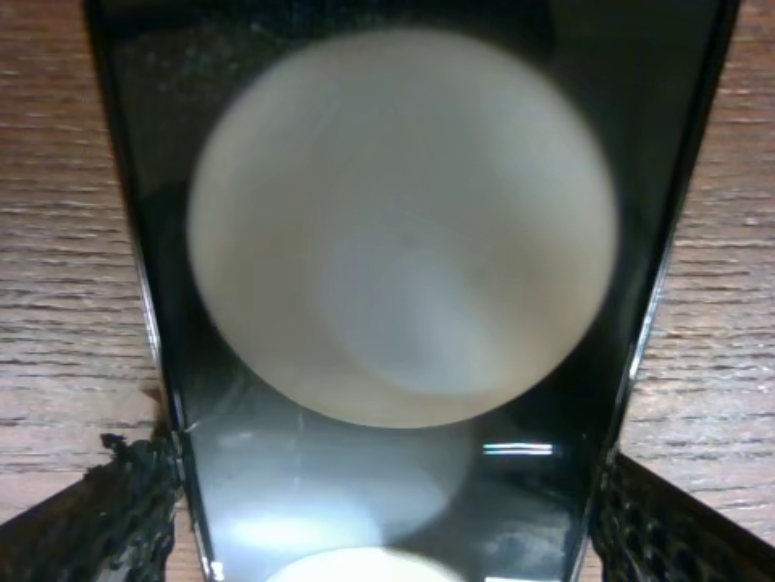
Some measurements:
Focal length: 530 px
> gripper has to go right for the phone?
Yes.
